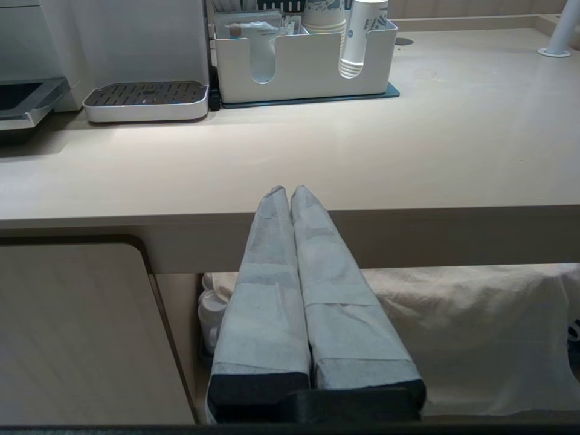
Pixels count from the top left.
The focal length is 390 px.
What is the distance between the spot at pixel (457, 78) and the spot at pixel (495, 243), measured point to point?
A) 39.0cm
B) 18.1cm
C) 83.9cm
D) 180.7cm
A) 39.0cm
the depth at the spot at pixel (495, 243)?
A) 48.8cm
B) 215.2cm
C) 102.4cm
A) 48.8cm
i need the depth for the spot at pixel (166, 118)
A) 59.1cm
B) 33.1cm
A) 59.1cm
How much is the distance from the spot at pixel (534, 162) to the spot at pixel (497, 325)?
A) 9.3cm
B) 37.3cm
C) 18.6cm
B) 37.3cm
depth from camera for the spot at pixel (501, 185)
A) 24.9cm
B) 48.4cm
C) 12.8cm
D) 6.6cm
B) 48.4cm
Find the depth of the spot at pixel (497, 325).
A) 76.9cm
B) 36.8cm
A) 76.9cm
